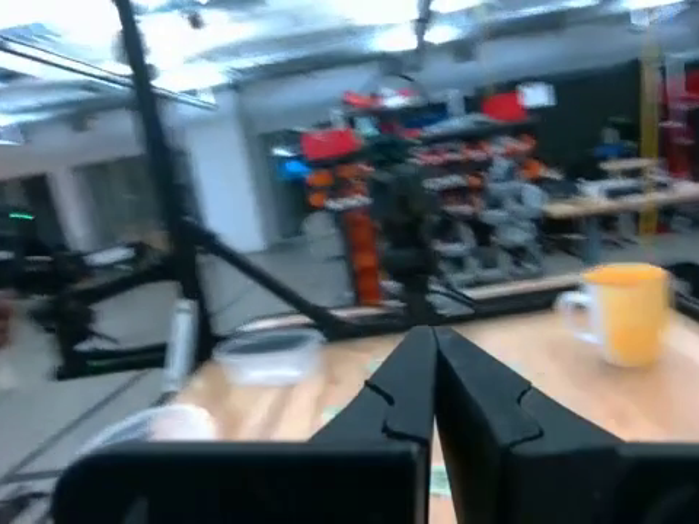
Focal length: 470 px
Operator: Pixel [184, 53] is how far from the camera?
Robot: ~4.37 metres.
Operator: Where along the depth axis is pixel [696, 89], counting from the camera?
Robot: ~3.35 metres.
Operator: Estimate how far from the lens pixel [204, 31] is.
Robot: ~4.24 metres.
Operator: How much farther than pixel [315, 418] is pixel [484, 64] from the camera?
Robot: ~3.61 metres.
